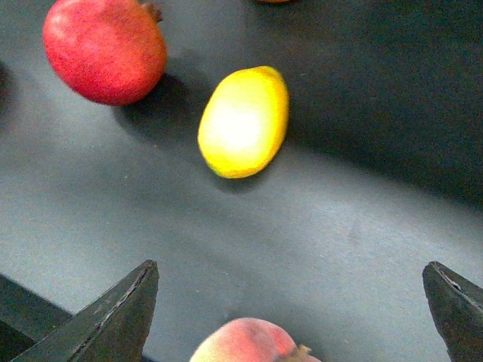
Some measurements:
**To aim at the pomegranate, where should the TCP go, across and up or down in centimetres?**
The end effector points straight at the pomegranate after shifting 11.2 centimeters left and 5.0 centimeters up.

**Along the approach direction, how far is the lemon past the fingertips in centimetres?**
Along the gripper's pointing direction, the lemon lies ahead of the fingertips by 12.3 centimeters.

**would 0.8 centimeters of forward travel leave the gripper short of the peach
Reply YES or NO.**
YES.

